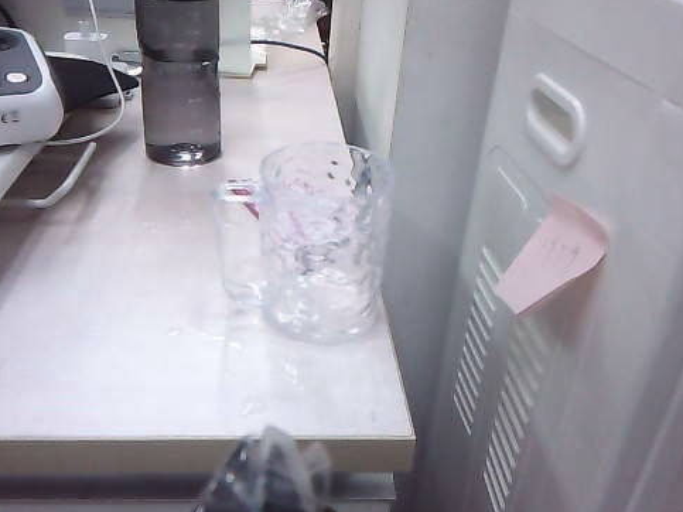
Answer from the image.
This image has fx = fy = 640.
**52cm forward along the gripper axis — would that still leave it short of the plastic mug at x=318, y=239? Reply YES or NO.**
NO

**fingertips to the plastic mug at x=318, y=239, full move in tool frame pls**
right: 0.9cm; down: 10.6cm; forward: 22.8cm

